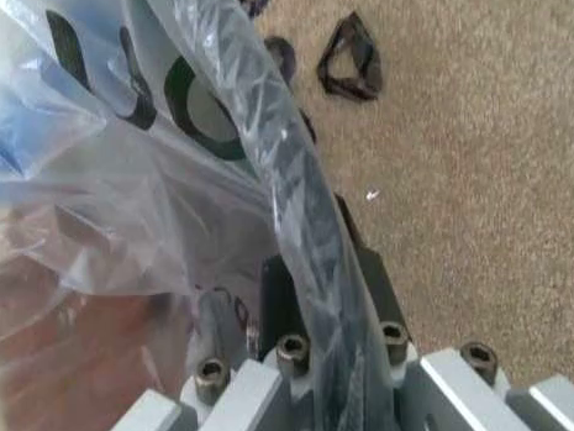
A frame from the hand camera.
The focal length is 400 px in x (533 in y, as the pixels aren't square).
In this image, the depth of pixel (468, 94) is roughly 33.3 cm.
The range from the camera to pixel (532, 33) is 31.8 cm.
A straight line from pixel (507, 277) to pixel (415, 220) would be 7.5 cm long.
Pixel (375, 25) lies at a distance from pixel (468, 94) of about 9.6 cm.
Of the two, pixel (504, 261) and pixel (375, 25), the farther is pixel (375, 25).
In the real scene, pixel (504, 261) and pixel (532, 33) are separated by 13.3 cm, point to point.
